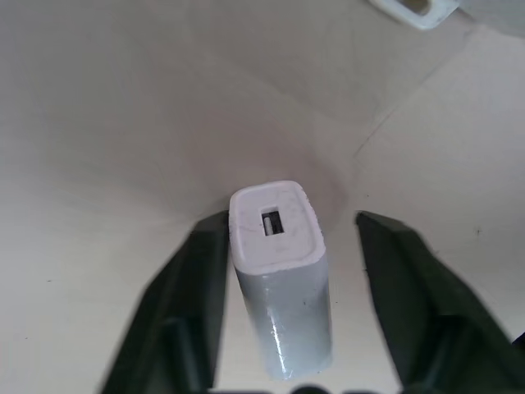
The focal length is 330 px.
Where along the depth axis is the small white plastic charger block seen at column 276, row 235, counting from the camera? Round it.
about 3in
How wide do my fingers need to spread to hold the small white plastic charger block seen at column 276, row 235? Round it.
about 1in
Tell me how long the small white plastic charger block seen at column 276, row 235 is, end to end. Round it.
about 2in
